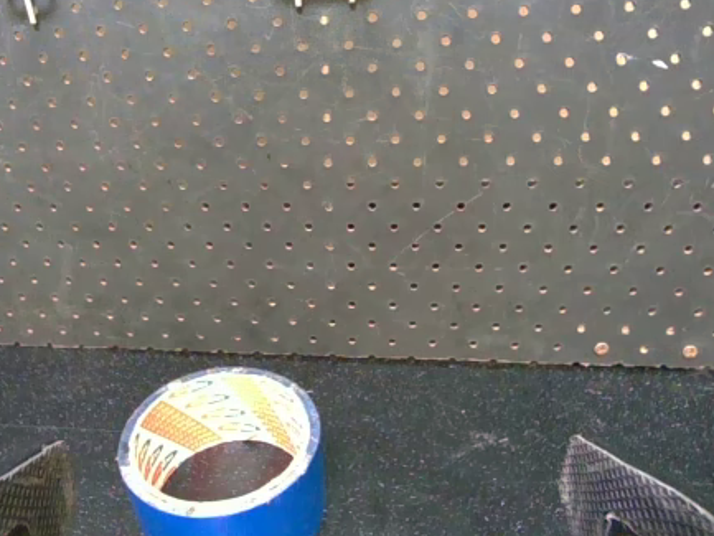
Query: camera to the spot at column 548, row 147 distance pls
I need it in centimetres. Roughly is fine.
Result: Roughly 31 centimetres from the viewpoint.
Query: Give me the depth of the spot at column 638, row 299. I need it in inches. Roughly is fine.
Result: That's 13 inches.
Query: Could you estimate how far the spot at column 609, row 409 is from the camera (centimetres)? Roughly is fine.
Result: It's 32 centimetres away.
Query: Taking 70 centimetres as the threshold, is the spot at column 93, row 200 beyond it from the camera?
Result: nope
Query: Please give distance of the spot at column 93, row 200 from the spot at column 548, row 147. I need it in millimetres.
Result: 278 millimetres or so.
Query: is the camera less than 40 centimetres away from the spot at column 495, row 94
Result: yep
